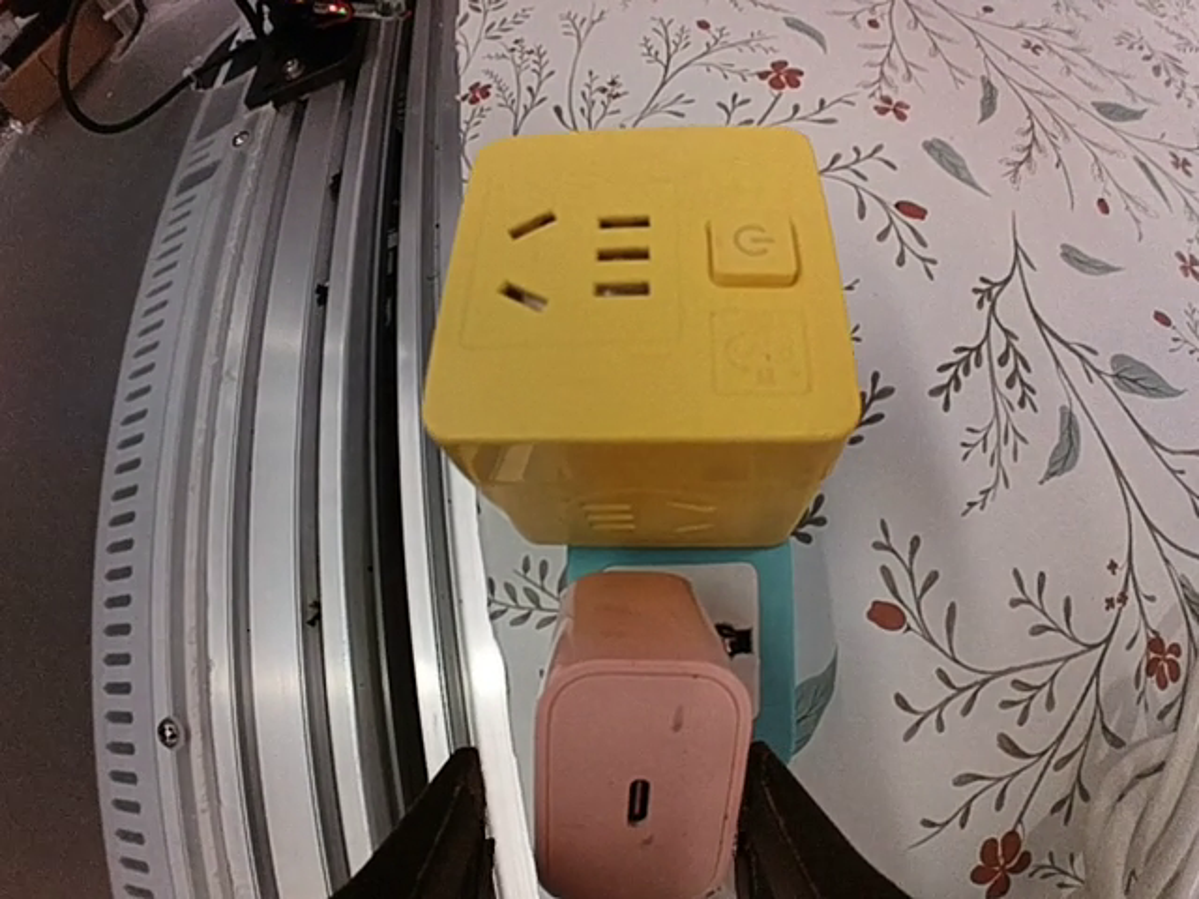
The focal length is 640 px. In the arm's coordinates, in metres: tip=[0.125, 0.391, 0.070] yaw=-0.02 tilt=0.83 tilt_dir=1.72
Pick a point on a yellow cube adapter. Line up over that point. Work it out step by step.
Yellow cube adapter: at (643, 384)
Spot straight below the gripper: (609, 775)
Offset right in the picture: about 0.011 m
Offset up in the picture: about 0.052 m
Picture right, in the arm's axes = (cos(yaw), sin(yaw)) = (cos(-0.02), sin(-0.02)) = (1.000, -0.020)
Picture up, in the arm's axes = (-sin(yaw), cos(yaw)) = (0.020, 1.000)
Move = offset right * picture right + offset up * picture up = 0.011 * (1.000, -0.020) + 0.052 * (0.020, 1.000) = (0.012, 0.052) m
Target = tip + move = (0.125, 0.391) + (0.012, 0.052) = (0.137, 0.443) m
Distance to move = sqrt(0.012^2 + 0.052^2) = 0.053 m
Lined up to begin with (within 0.02 m)? 0.053 >= 0.02, so no
